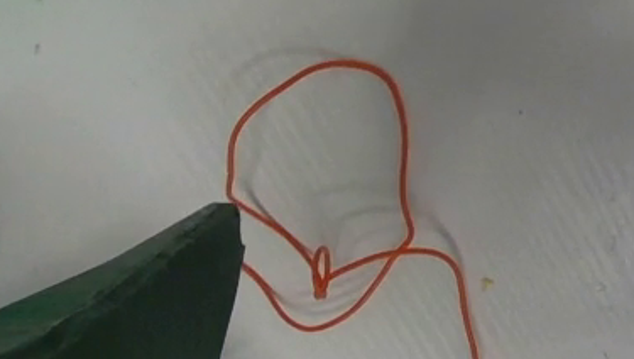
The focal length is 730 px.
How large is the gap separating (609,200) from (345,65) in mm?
87

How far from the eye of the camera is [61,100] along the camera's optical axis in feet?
0.85

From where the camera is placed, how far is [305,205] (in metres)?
0.24

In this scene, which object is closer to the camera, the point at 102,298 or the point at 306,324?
the point at 102,298

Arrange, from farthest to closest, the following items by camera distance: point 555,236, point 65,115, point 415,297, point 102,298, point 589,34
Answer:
1. point 65,115
2. point 415,297
3. point 555,236
4. point 589,34
5. point 102,298

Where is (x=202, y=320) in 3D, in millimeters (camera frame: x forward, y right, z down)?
(131, -19, 24)

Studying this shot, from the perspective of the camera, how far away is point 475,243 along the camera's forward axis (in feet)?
0.72

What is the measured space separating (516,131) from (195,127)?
4.08 inches

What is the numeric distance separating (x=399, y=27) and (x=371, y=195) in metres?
0.05

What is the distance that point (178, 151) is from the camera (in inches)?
9.78

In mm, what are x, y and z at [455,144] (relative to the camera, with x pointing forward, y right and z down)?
(212, 41, -11)

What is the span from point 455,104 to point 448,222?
0.04 meters

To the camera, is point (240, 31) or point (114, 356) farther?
point (240, 31)

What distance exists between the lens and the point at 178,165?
9.86 inches

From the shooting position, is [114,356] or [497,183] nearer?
[114,356]

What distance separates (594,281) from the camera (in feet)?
0.69

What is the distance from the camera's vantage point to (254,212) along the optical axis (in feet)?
0.80

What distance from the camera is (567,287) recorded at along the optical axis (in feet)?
0.70

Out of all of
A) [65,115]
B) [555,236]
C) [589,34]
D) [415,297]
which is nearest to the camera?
[589,34]

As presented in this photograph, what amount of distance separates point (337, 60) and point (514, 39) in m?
0.05

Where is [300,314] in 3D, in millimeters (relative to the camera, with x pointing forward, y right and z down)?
(254, -5, 45)

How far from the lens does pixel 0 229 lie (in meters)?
0.29

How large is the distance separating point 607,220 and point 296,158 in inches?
3.84
